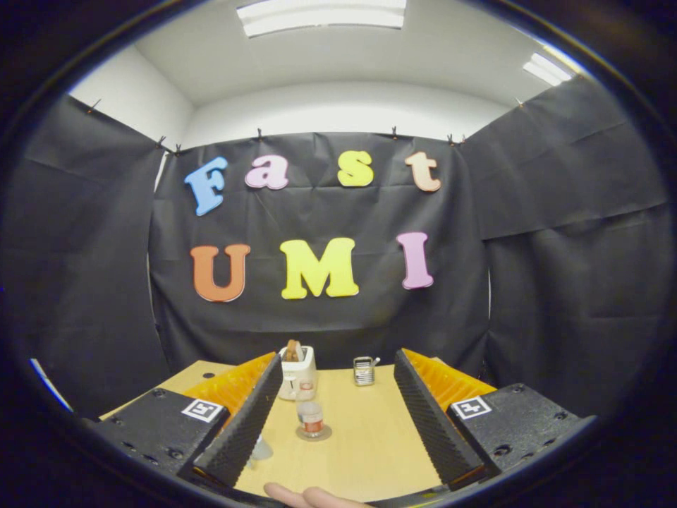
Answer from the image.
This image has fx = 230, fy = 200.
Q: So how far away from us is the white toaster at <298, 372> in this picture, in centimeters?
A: 60.1 centimeters
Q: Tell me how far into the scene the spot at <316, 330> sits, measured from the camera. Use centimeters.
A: 97.2 centimeters
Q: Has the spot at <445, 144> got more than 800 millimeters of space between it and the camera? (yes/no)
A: yes
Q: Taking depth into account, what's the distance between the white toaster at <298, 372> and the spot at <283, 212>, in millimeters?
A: 807 millimeters
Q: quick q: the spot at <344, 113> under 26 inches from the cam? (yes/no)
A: no
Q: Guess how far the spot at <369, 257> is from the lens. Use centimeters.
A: 105.4 centimeters
